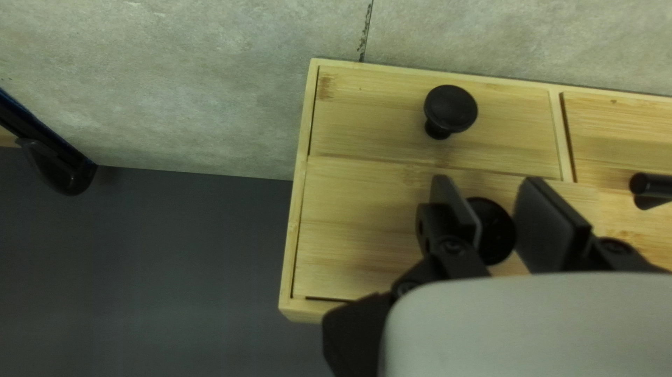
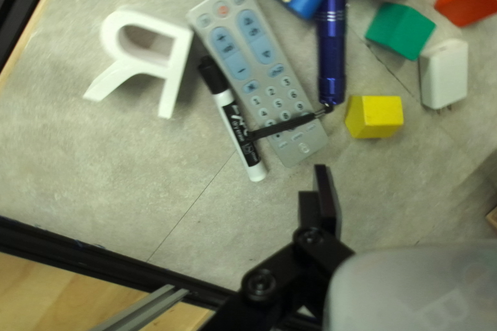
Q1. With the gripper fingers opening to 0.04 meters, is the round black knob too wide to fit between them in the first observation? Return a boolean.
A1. false

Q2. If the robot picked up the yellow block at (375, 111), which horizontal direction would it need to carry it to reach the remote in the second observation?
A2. left

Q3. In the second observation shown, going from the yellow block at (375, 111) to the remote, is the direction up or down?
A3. up

